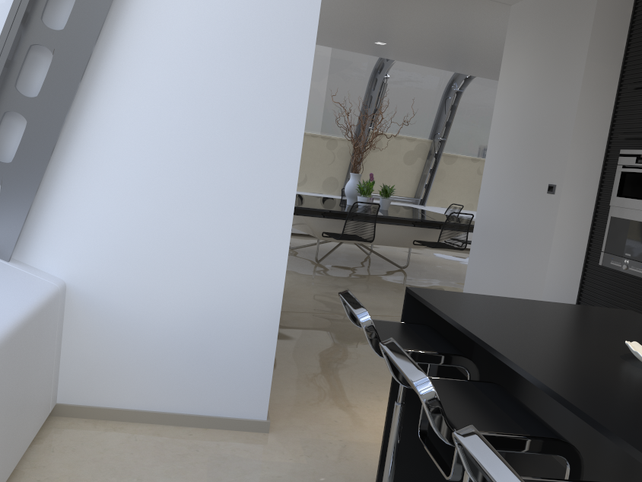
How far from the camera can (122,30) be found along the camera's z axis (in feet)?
9.44

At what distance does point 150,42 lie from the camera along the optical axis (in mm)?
2901

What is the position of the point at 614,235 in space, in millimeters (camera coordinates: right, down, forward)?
(2011, -36, 4709)

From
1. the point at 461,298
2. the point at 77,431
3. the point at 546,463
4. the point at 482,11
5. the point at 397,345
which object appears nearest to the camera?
the point at 397,345

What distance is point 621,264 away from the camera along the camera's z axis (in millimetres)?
4588

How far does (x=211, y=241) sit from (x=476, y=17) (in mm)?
4816

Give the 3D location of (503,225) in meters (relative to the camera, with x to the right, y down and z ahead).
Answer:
(1.55, -0.13, 5.80)

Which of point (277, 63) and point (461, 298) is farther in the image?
point (277, 63)

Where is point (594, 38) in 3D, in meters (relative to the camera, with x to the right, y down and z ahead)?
(1.90, -1.41, 4.79)

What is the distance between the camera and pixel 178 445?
294cm

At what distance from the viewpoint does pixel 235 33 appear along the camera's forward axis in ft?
9.67

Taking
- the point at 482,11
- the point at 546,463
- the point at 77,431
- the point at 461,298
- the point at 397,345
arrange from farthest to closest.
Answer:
the point at 482,11 > the point at 77,431 > the point at 461,298 > the point at 546,463 > the point at 397,345

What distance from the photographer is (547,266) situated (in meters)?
4.98

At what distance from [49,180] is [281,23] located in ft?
4.04

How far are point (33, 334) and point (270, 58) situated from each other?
152 centimetres

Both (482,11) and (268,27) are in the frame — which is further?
(482,11)

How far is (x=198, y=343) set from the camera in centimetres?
311

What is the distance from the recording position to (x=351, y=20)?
7.69 m

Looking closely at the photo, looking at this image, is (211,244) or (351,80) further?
(351,80)

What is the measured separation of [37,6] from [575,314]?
2.47 m

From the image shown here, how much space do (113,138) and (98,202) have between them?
0.29m

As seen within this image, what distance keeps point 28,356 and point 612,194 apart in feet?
12.9

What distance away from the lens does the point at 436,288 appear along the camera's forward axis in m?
8.05
